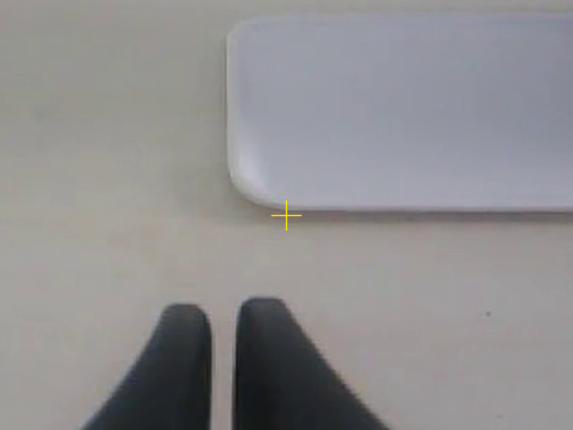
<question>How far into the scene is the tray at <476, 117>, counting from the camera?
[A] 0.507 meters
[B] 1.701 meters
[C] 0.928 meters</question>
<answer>[A] 0.507 meters</answer>
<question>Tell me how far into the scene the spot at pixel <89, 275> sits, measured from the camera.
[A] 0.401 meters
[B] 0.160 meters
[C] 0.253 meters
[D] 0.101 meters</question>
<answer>[A] 0.401 meters</answer>
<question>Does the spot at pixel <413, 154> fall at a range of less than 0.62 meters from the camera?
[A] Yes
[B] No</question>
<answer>[A] Yes</answer>
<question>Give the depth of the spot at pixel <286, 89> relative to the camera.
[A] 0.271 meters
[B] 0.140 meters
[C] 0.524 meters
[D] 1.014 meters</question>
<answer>[C] 0.524 meters</answer>
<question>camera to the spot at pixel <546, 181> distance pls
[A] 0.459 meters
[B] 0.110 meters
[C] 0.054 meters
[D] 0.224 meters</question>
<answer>[A] 0.459 meters</answer>
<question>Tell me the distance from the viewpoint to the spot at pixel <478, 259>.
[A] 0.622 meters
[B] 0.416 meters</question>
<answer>[B] 0.416 meters</answer>
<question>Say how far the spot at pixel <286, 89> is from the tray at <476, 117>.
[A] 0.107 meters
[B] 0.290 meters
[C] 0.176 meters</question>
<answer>[A] 0.107 meters</answer>
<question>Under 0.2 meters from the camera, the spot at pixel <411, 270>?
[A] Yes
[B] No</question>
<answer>[B] No</answer>
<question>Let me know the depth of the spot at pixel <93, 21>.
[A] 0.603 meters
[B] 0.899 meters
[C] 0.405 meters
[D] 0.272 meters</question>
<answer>[A] 0.603 meters</answer>
